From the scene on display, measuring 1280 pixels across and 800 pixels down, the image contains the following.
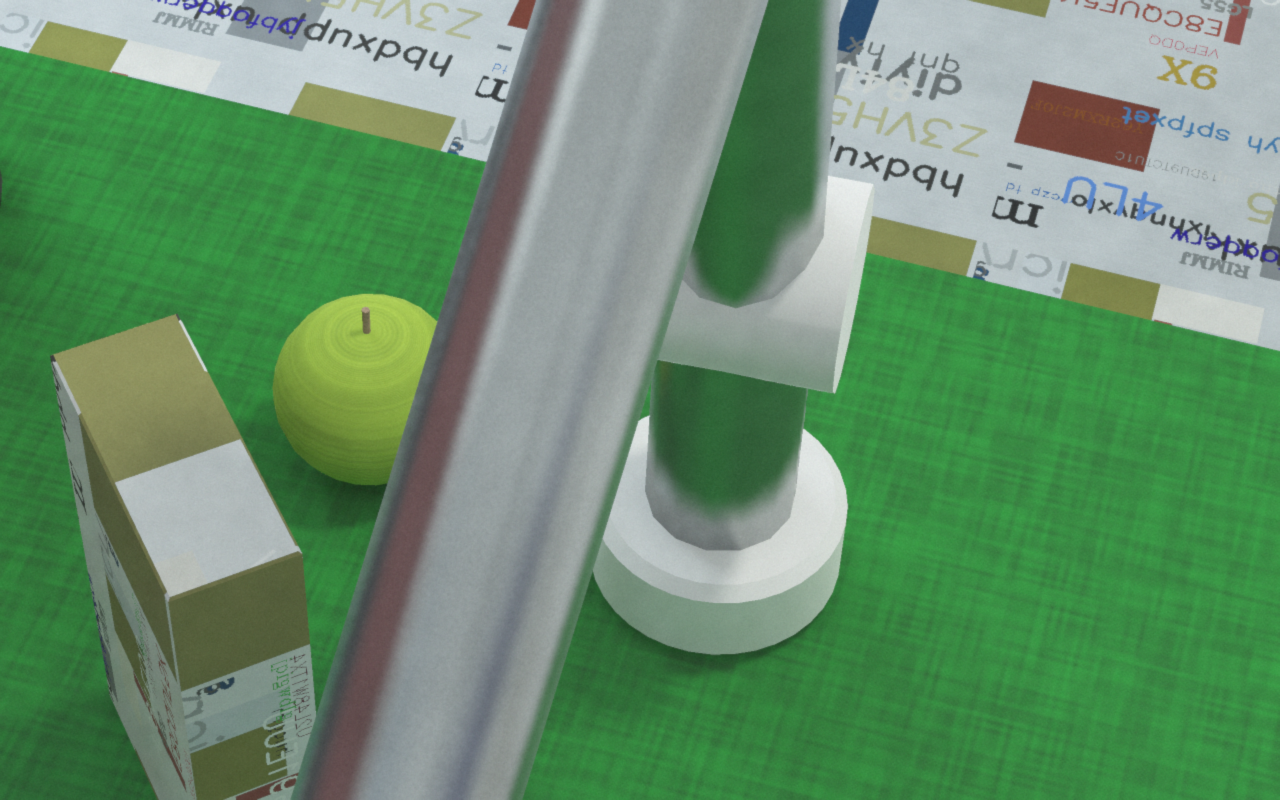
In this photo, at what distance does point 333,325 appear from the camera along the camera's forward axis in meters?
0.953

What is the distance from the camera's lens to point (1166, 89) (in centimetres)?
201.4

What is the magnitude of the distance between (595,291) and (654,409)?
29.5cm

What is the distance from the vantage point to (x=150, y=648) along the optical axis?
2.661 ft

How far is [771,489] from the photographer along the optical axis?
0.911 meters

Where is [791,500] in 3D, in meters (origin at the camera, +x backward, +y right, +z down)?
(-0.929, 0.046, 0.031)

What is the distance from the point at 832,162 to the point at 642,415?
975mm

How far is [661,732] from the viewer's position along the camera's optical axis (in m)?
0.926

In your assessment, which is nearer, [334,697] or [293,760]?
[334,697]

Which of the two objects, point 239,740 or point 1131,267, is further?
point 1131,267

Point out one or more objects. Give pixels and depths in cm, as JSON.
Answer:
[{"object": "box", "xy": [186, 570], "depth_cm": 76.0}]

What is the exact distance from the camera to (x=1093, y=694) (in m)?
0.941

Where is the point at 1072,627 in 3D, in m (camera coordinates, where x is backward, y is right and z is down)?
(-0.957, 0.136, 0.072)

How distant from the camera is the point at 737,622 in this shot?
92.8cm

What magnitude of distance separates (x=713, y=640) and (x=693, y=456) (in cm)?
6.9

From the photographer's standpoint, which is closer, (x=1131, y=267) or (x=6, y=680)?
(x=6, y=680)

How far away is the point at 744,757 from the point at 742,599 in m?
0.048

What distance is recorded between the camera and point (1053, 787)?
91.9 cm
